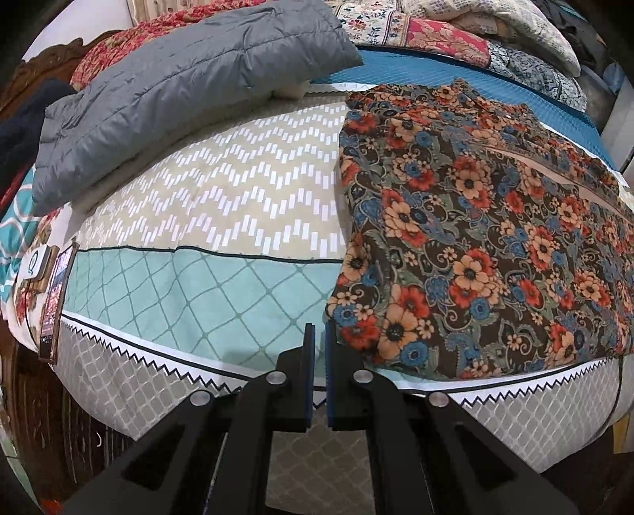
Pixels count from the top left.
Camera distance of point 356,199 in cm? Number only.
14.6

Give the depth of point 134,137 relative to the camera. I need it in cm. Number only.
18.9

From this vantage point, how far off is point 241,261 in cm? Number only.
17.1

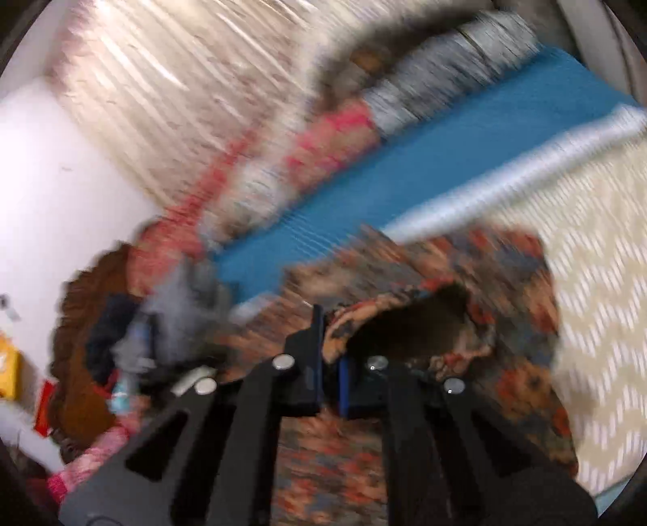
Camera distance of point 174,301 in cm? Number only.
44.0

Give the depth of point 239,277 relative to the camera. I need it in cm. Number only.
62.8

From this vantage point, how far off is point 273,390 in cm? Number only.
6.7

